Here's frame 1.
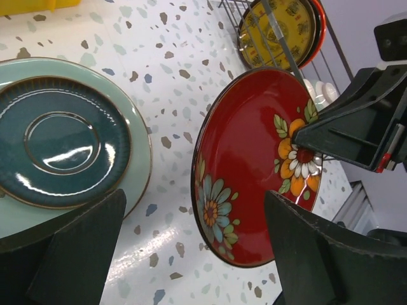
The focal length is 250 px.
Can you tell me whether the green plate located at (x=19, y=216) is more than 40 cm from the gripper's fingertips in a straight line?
Nope.
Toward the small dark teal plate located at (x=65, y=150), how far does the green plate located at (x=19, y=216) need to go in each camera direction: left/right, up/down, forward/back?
2.0 cm right, 6.0 cm up, 3.9 cm forward.
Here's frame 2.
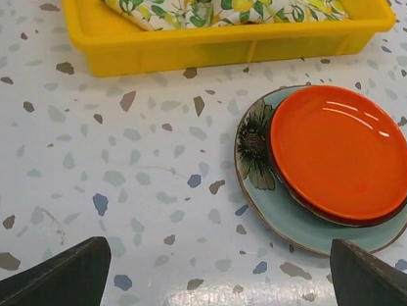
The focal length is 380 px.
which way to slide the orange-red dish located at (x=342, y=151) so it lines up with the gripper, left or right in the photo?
Left.
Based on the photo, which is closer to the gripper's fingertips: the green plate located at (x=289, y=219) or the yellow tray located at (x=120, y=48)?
The green plate.
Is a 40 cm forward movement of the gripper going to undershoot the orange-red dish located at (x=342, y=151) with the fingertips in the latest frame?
Nope.
